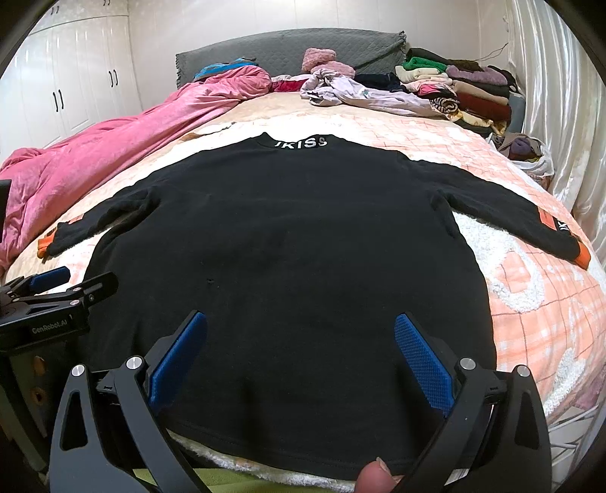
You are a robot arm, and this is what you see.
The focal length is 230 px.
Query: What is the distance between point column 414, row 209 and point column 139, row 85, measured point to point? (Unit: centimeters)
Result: That's roughly 318 centimeters.
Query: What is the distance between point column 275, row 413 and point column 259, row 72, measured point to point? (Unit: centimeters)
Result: That's roughly 187 centimeters.
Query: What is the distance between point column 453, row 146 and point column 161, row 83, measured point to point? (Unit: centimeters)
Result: That's roughly 284 centimeters.
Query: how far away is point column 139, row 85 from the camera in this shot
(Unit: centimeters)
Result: It's roughly 172 centimeters from the lens.
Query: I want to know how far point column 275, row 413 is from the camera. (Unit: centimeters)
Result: About 11 centimeters.
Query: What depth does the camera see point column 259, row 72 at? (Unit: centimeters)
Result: It's 132 centimeters away.
